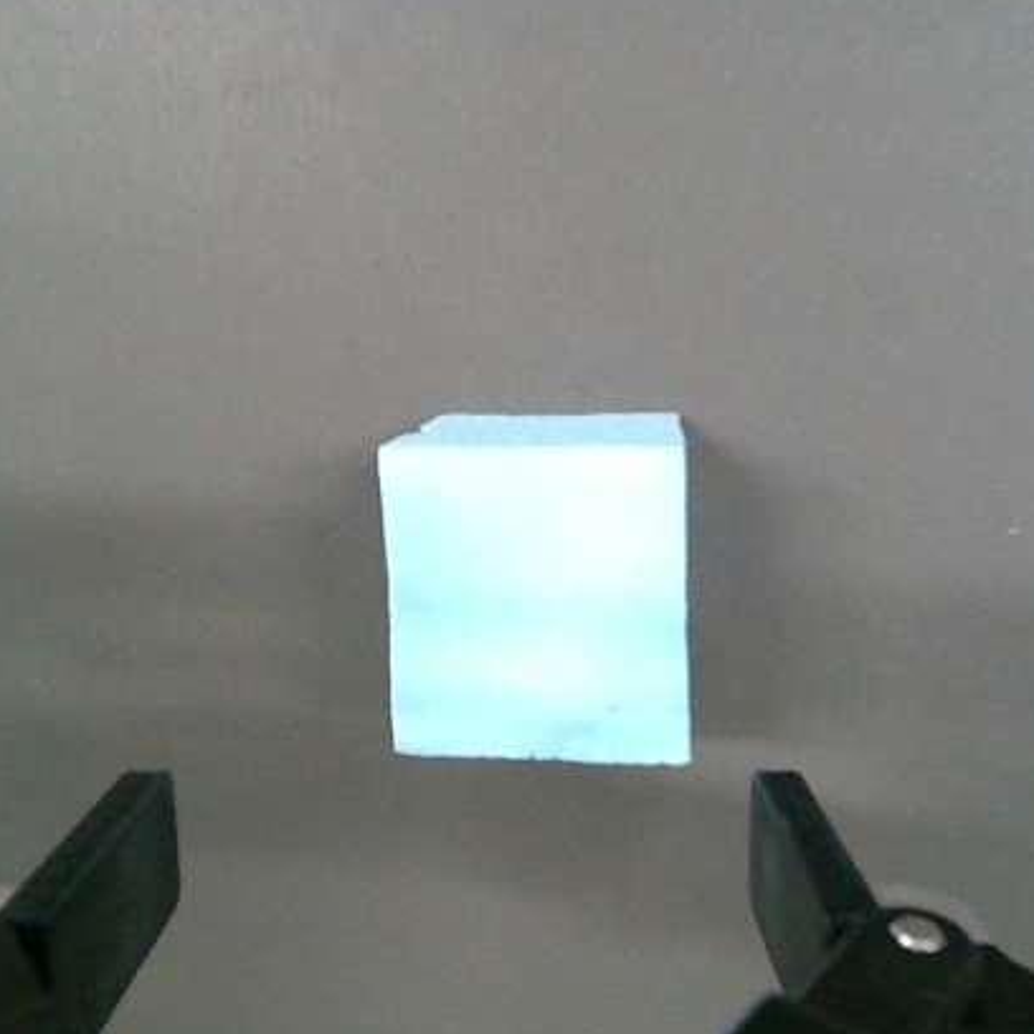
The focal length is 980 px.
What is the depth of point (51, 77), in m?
0.238
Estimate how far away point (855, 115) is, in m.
0.218
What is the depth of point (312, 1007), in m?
0.270
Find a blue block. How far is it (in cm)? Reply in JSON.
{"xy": [533, 530], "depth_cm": 18.4}
